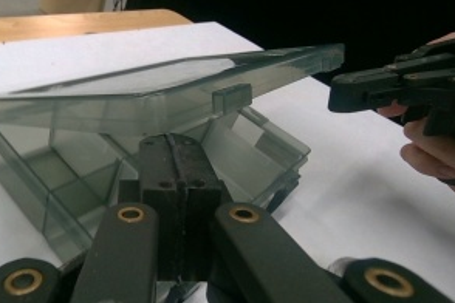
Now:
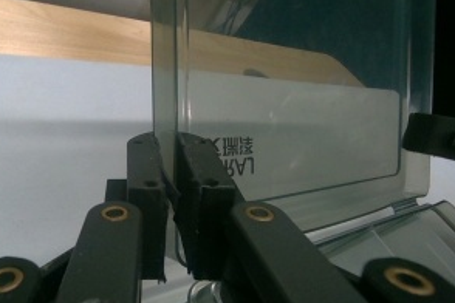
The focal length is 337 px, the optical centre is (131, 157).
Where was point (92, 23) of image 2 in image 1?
out of view
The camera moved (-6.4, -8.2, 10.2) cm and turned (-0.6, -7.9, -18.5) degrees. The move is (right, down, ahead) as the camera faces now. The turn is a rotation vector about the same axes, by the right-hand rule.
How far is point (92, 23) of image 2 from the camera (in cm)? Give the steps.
Match in image 1: out of view, so can't triangulate
Estimated depth ≈ 28.9 cm
